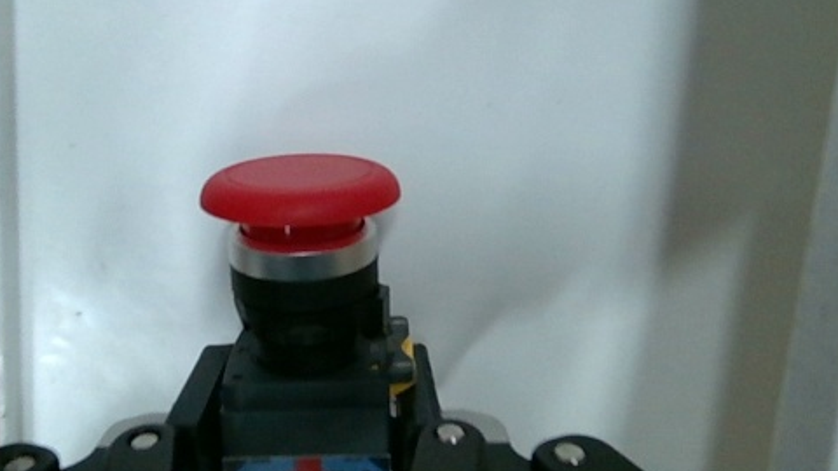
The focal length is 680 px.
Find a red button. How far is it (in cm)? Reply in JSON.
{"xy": [306, 201], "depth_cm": 13.2}
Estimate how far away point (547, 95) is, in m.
0.195
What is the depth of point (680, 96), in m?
0.195
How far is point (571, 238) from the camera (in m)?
0.204
